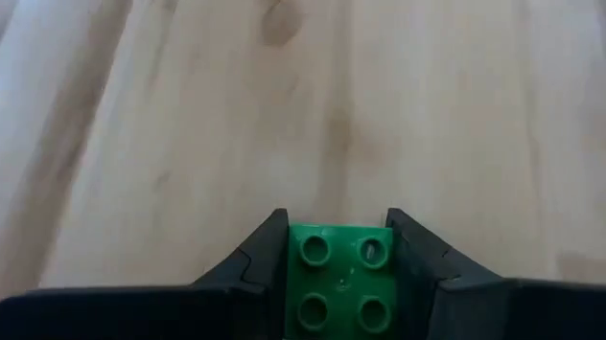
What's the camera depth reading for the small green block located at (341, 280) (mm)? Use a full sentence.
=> The distance from the camera to the small green block located at (341, 280) is 87 millimetres.
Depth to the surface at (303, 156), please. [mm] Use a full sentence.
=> The camera sees the surface at (303, 156) at a depth of 116 millimetres.
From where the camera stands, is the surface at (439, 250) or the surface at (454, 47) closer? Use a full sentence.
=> In this photo, of the surface at (439, 250) and the surface at (454, 47), the one closer to the camera is the surface at (439, 250).
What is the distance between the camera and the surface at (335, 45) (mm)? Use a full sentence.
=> The distance between the lens and the surface at (335, 45) is 130 millimetres.
